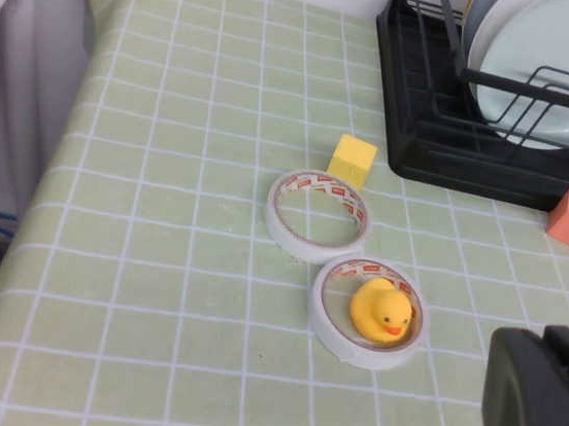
To move the yellow duck farther from the middle of the picture, which way would it have to go, right or left?
1: left
2: right
-> 2
Suppose the image is mirrored across its vertical midline. Is the rack located at (444, 145) then right or left of centre?
1: right
2: left
-> 2
